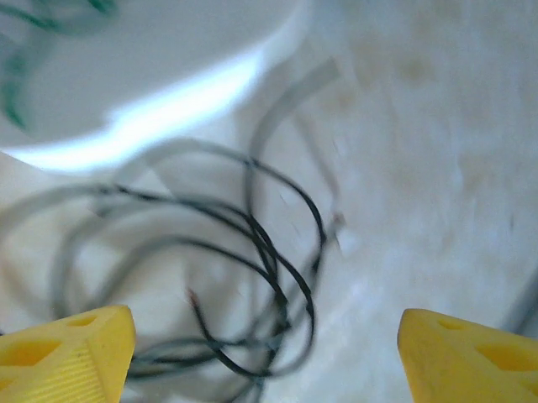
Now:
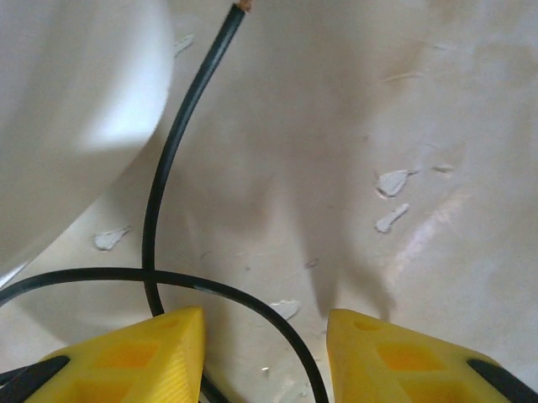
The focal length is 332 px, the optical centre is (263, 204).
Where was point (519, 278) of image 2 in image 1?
[395, 200]
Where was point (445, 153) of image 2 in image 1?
[364, 139]
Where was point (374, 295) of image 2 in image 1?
[332, 196]
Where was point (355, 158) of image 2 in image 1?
[327, 132]
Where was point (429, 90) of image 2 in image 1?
[358, 112]
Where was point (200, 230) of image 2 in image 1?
[252, 148]
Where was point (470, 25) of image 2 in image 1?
[374, 93]
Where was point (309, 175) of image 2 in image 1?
[306, 134]
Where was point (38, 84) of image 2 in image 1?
[187, 64]
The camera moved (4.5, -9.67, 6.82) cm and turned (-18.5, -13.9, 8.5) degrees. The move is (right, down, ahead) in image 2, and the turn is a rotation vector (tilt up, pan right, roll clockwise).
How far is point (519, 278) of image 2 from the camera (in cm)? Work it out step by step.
Same point in image 1: (395, 200)
Lens distortion: small
Without the rotation = (395, 200) rotated by (18.5, 13.9, -8.5) degrees = (504, 47)
Disparity in y = 47 - 278 = -231 px
Pixels from centre = 47 - 204 = -157 px
Depth = (focal length * move down - pixels from centre * move ahead) / disparity = (332 * (-9.67) - (-157) * 6.82) / (-231) = (-3210.44 - (-1070.74)) / (-231) = -2139.7 / (-231) = 9.3 cm
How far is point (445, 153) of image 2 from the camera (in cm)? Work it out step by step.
Same point in image 1: (364, 139)
Lens distortion: small
Without the rotation = (364, 139) rotated by (18.5, 13.9, -8.5) degrees = (461, -28)
Disparity in y = -28 - 153 = -181 px
Pixels from centre = -28 - 204 = -232 px
Depth = (focal length * move down - pixels from centre * move ahead) / disparity = (332 * (-9.67) - (-232) * 6.82) / (-181) = (-3210.44 - (-1582.24)) / (-181) = -1628.2 / (-181) = 9.0 cm
